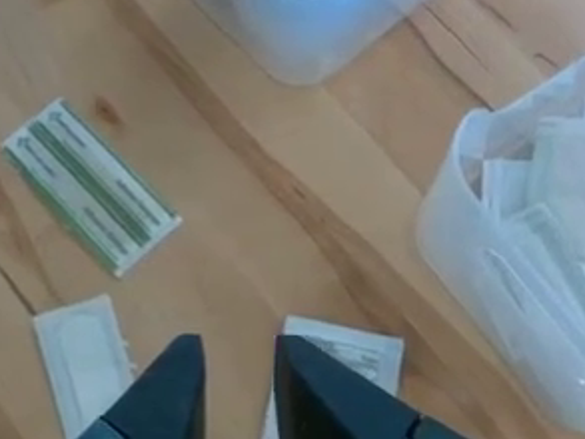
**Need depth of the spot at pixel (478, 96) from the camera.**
About 0.331 m

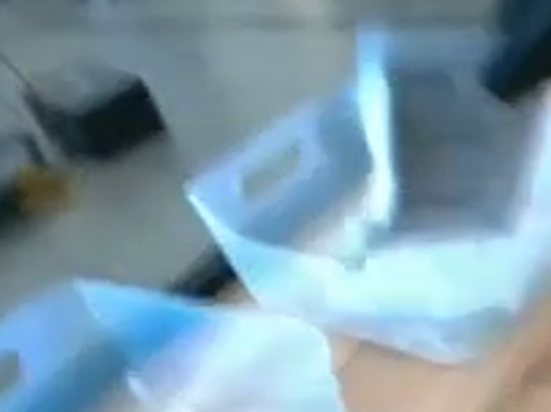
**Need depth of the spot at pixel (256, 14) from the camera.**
About 4.261 m

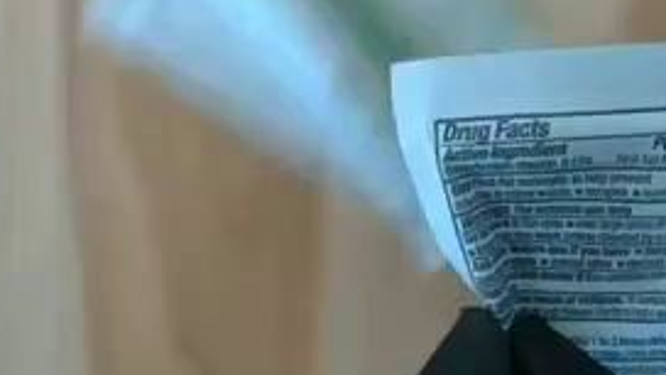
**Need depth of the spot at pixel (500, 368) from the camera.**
About 0.085 m

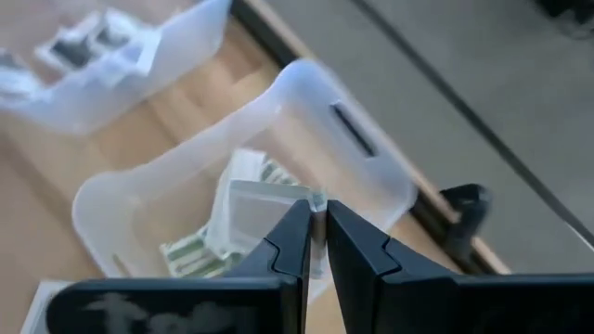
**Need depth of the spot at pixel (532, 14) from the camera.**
About 1.861 m

